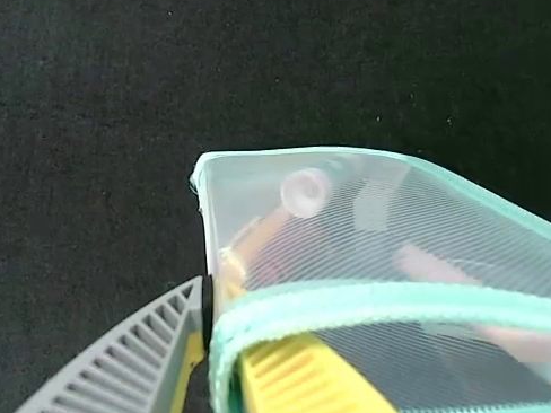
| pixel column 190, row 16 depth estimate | 28.8 cm |
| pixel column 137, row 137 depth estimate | 28.2 cm |
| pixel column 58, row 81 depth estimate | 27.6 cm |
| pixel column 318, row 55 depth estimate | 30.0 cm |
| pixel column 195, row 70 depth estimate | 28.8 cm |
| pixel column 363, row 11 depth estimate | 30.5 cm |
